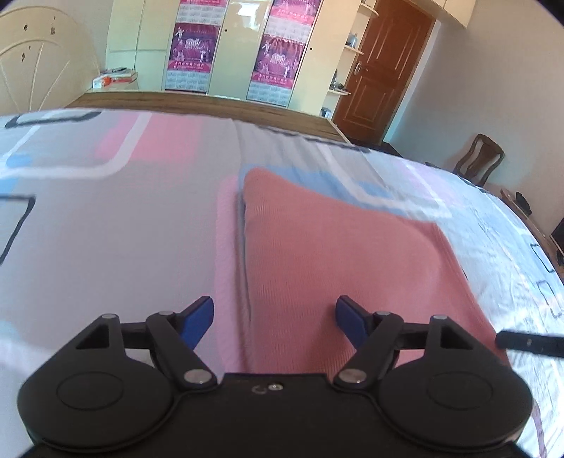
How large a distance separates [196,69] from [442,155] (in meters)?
2.651

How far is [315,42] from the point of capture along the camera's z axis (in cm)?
186.3

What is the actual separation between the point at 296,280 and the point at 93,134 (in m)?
0.394

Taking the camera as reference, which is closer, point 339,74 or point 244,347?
point 244,347

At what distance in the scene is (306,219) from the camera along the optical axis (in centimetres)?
22.5

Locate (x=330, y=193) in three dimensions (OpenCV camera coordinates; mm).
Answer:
(74, -62, 352)

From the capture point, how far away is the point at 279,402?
51mm

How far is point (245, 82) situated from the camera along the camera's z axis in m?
2.054

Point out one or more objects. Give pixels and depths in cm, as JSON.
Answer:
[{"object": "patterned bedsheet", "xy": [106, 217], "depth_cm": 22.0}, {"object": "salmon-pink ribbed knit garment", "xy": [339, 254], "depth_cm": 20.2}]

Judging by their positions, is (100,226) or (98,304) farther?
(100,226)

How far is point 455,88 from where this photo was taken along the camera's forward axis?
2066 millimetres

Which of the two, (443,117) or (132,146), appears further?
(443,117)

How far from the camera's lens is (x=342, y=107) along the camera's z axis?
9.262 ft

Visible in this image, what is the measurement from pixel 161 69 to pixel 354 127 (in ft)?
7.783

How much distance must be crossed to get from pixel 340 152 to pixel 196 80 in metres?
2.102

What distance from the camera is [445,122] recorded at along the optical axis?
2.290m

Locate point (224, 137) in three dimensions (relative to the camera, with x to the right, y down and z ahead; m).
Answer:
(-0.084, -0.164, 0.396)

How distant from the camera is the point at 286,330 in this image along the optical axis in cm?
14.5
